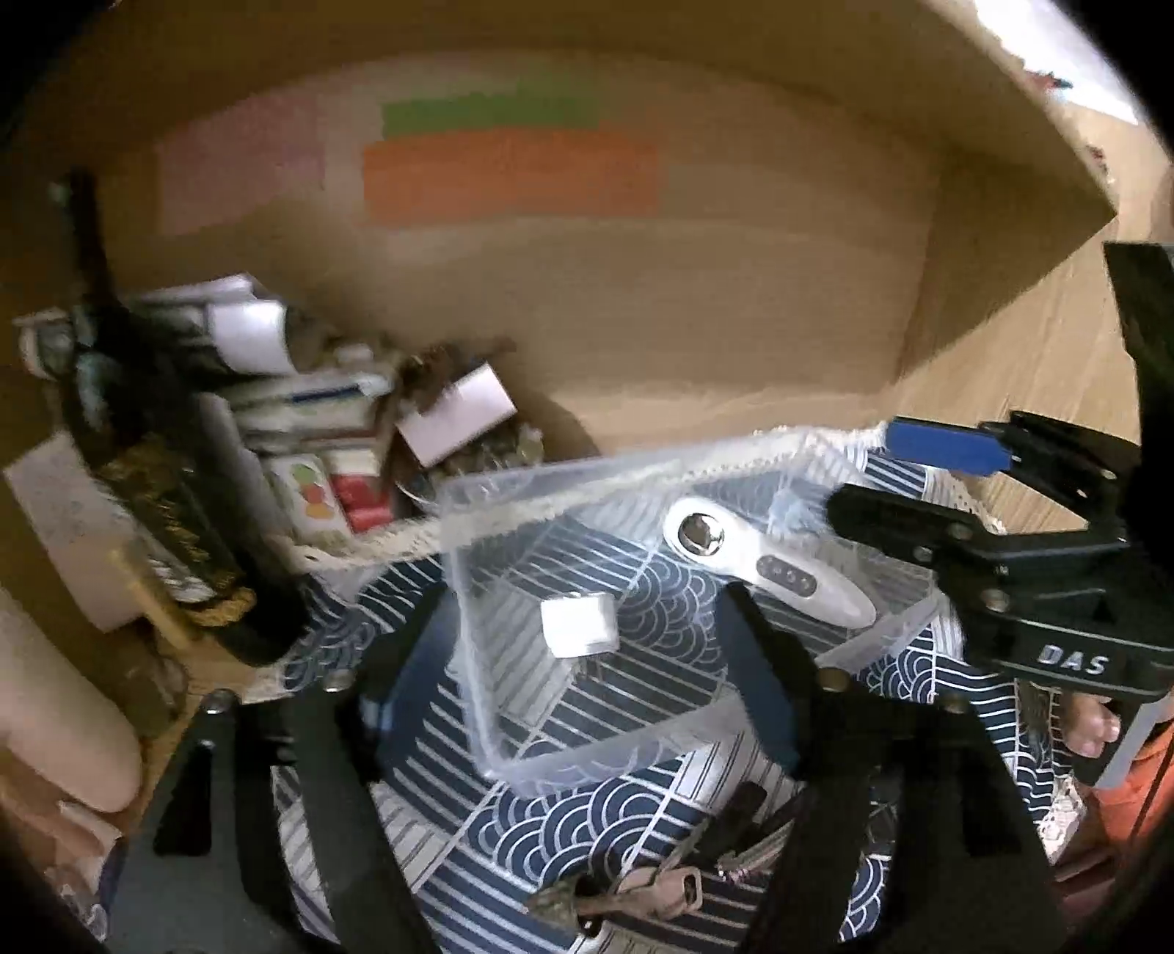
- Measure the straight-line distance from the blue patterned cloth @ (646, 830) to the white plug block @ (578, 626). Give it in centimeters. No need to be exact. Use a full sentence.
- The straight-line distance between the blue patterned cloth @ (646, 830) and the white plug block @ (578, 626) is 11 centimeters.
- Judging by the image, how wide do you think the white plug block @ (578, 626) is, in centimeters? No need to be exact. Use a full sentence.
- A gripper closing on the white plug block @ (578, 626) needs an opening of about 4 centimeters.
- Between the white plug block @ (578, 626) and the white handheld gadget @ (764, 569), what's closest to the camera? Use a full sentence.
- Of the two, the white plug block @ (578, 626) and the white handheld gadget @ (764, 569), the one nearest the camera is the white plug block.
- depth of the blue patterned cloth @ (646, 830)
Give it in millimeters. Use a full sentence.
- Seen from the camera, the blue patterned cloth @ (646, 830) lies at a depth of 160 millimeters.
